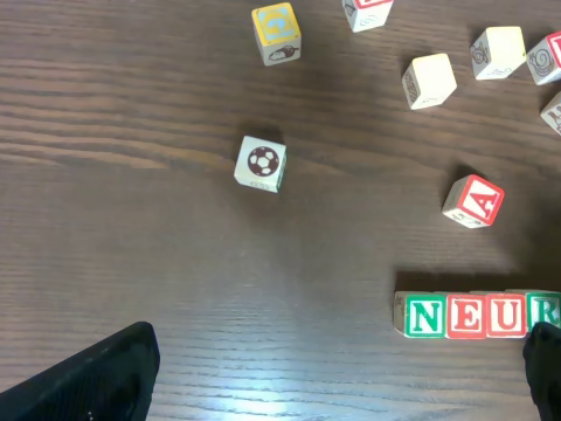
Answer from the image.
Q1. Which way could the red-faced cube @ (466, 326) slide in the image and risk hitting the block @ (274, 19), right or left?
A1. Left

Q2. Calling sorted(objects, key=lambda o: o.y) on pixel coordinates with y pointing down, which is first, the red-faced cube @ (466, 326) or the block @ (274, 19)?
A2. The block

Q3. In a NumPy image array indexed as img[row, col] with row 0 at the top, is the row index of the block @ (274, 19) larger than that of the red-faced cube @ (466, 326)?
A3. No

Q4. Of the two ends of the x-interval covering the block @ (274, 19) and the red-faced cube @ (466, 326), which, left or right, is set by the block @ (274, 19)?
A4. Left

